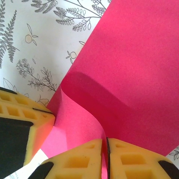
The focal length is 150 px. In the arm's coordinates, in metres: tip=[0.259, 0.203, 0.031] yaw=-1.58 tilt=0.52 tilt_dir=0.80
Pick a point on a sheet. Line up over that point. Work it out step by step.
Sheet: at (158, 67)
Where the gripper would land: (114, 133)
Gap right in the image ≈ 0.031 m
Gap up in the image ≈ 0.049 m
Image right, in the arm's axes = (cos(yaw), sin(yaw)) = (cos(-1.58), sin(-1.58)) = (-0.009, -1.000)
Image up, in the arm's axes = (-sin(yaw), cos(yaw)) = (1.000, -0.009)
Move = gap right × image right + gap up × image up = 0.031 × (-0.009, -1.000) + 0.049 × (1.000, -0.009) = (0.049, -0.031) m
Goal = tip + move = (0.259, 0.203) + (0.049, -0.031) = (0.308, 0.172) m
Length of the move = √(0.049² + (-0.031)²) = 0.058 m
Lined up before moving (within 0.02 m)? 0.058 ≥ 0.02, so no
